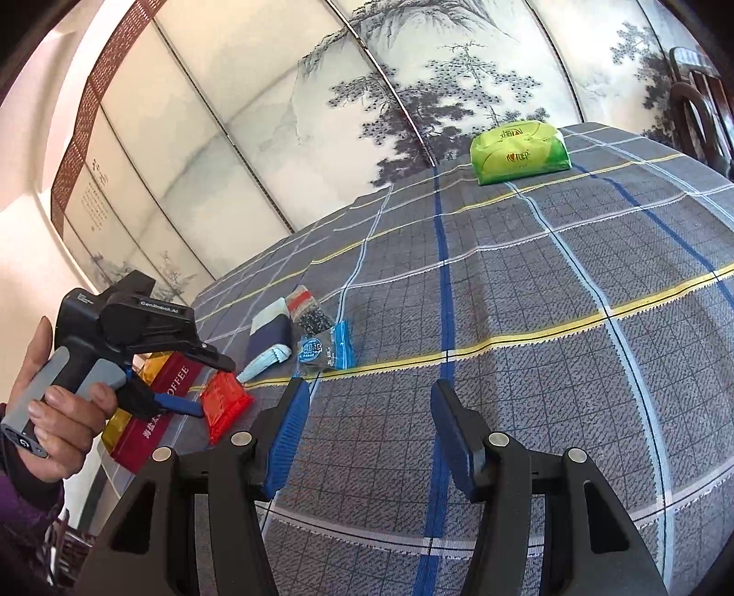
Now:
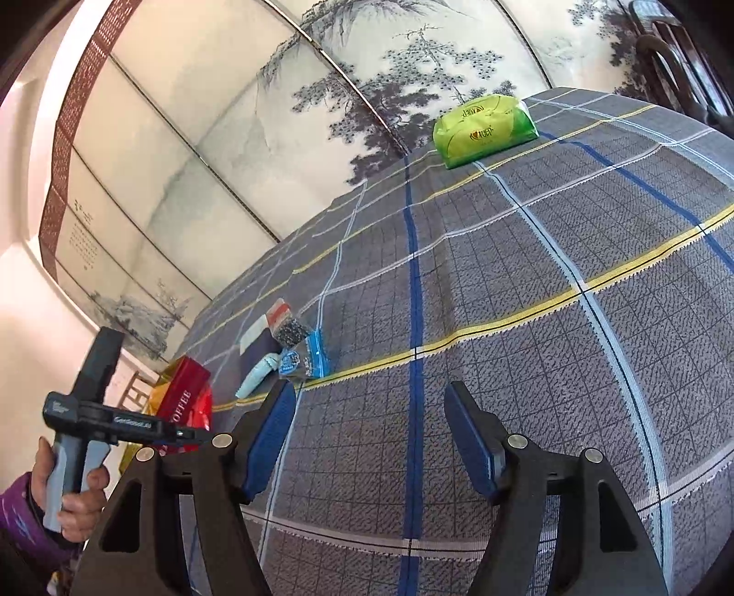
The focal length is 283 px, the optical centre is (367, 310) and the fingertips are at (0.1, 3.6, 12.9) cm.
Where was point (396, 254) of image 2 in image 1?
[425, 259]
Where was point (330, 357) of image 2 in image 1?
[355, 349]
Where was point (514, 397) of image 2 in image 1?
[543, 405]
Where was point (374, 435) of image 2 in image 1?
[398, 432]
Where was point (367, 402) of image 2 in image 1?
[392, 399]
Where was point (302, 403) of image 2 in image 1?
[318, 393]
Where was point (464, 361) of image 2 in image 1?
[497, 368]
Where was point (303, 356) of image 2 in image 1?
[325, 345]
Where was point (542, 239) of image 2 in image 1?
[571, 265]
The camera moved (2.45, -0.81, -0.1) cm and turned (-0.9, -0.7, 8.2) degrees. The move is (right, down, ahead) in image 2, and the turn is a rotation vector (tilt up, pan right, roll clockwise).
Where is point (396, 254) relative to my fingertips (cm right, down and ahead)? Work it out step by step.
Same point in image 1: (425, 259)
Lens distortion: small
Without the rotation = (425, 259) rotated by (0.9, 0.7, -8.2) degrees = (421, 246)
Disparity in x = 421 - 396 = 25 px
Pixels from centre = 421 - 367 = 54 px
Depth = (focal length * move right - pixels from centre * move ahead) / disparity = (283 * 2.45 - 54 * (-0.1)) / 25 = (693.35 - (-5.4)) / 25 = 698.75 / 25 = 27.9 cm
Right of the camera = (x - centre x) * depth / focal length = (396 - 367) * 27.9 / 283 = 2.9 cm
Down from the camera = (y - centre y) * depth / focal length = (254 - 310) * 27.9 / 283 = -5.5 cm
Offset = (right, down, depth) - fingertips = (2.9, -5.5, 27.9) - (0.1, 3.6, 12.9) = (2.8, -9.1, 15.0) cm
Is that point where the fingertips would close? no
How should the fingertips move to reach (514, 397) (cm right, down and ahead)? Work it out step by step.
Same point in image 1: (543, 405)
Lens distortion: too large to triangulate
Depth by eye ~ 11.2 cm
Right of the camera ~ 6.7 cm
Down from the camera ~ 3.9 cm
Offset = (right, down, depth) - fingertips = (6.7, 3.9, 11.2) - (0.1, 3.6, 12.9) = (6.6, 0.3, -1.7) cm
Is that point where the fingertips would close? no
